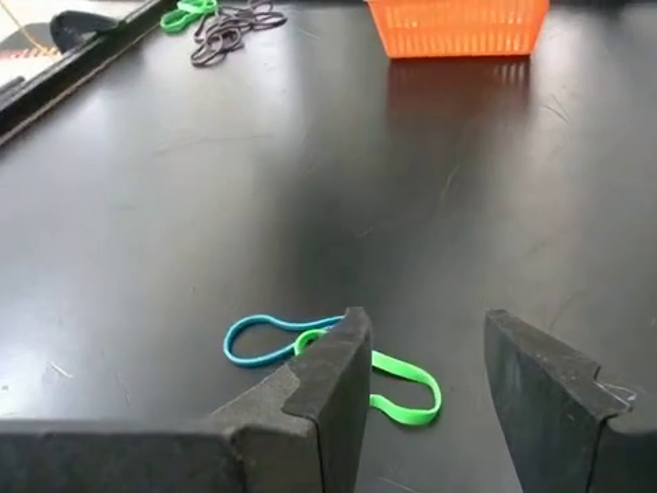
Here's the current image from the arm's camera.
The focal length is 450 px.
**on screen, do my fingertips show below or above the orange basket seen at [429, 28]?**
The fingertips appear below the orange basket seen at [429, 28] in the photo.

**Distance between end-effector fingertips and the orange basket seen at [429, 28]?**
The distance separating the orange basket from the fingertips is 319 mm.

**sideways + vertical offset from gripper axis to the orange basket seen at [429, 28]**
To center the orange basket seen at [429, 28] on the tool axis, the gripper moves 21 mm right and 103 mm up.

